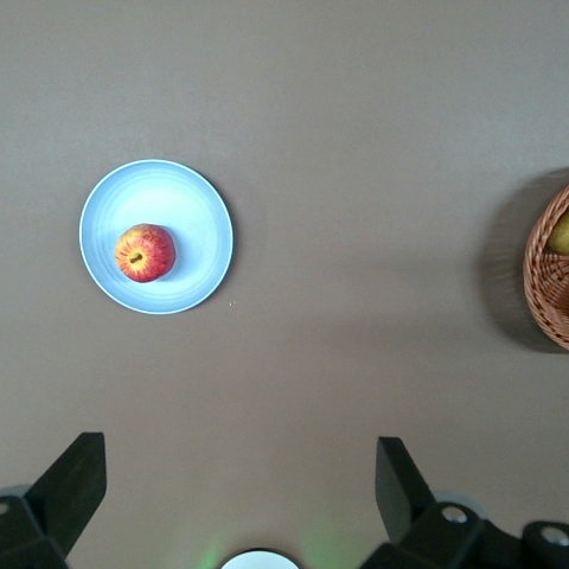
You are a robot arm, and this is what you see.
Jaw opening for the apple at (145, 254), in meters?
about 0.072 meters
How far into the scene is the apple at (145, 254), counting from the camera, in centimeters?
about 55.3 centimeters
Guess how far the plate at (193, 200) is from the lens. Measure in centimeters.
about 60.0 centimeters
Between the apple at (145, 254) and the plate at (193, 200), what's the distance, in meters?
about 0.100 meters
